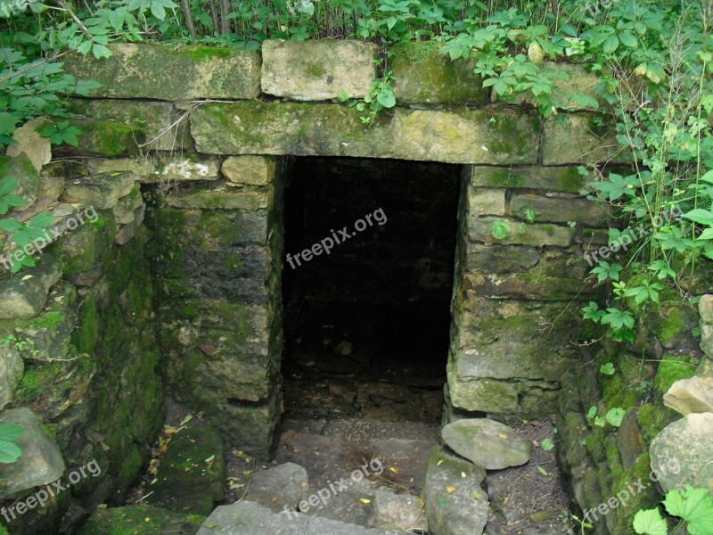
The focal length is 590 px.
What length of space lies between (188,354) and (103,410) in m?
0.81

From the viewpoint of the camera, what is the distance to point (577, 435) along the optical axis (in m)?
2.88

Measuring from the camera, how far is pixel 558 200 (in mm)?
3023

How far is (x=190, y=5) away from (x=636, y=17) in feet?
7.46

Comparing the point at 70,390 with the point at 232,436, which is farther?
the point at 232,436

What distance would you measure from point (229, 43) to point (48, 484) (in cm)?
219

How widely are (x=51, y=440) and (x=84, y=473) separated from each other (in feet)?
1.68

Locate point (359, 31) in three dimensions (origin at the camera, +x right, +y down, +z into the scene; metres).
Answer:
(0.01, -1.13, 2.80)

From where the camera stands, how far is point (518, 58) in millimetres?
2652

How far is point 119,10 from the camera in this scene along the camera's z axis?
246 centimetres

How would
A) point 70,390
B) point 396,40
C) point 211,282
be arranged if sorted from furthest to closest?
1. point 211,282
2. point 396,40
3. point 70,390

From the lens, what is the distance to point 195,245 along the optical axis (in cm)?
334

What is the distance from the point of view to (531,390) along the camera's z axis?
3.36 m

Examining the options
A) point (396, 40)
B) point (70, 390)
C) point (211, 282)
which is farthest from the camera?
point (211, 282)

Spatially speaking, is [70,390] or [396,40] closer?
[70,390]

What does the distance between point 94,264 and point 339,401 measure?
2.74 metres

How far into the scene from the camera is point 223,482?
3.39 m

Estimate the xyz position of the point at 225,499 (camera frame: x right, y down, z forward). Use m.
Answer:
(-0.74, 1.31, 3.31)

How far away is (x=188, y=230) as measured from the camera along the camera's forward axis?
131 inches

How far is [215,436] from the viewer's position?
11.7 feet

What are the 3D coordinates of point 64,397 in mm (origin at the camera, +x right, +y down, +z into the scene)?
(-1189, 528, 2385)

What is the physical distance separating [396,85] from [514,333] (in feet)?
4.87

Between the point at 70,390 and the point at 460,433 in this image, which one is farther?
the point at 460,433
